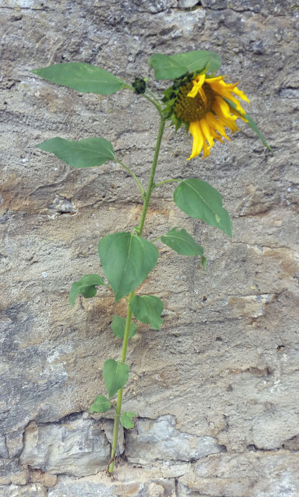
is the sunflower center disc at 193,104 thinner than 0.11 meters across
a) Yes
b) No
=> a)
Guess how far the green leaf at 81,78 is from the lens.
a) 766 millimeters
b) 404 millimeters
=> a)
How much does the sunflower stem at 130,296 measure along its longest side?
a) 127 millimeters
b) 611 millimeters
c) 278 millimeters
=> b)
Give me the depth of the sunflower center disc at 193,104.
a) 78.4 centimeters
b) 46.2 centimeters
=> a)
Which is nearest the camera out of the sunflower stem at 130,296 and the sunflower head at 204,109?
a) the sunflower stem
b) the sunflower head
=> b)
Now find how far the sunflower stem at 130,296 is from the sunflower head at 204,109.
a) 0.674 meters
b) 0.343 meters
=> b)
